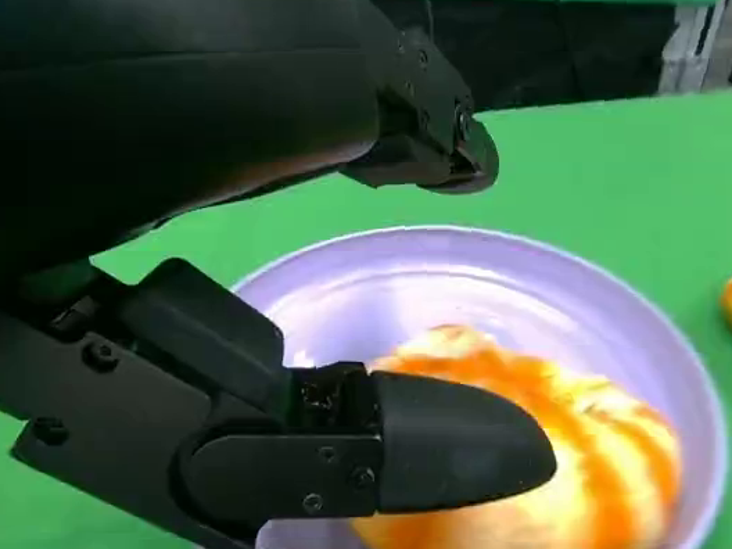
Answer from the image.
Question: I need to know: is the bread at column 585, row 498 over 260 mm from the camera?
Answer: No.

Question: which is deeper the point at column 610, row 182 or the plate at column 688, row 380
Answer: The point at column 610, row 182.

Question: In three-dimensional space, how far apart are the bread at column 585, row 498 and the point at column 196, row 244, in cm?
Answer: 27 cm.

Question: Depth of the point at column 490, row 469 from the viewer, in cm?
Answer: 10 cm.

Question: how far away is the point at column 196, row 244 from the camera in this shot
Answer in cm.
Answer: 34 cm.

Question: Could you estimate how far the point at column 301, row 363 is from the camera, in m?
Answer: 0.24 m.

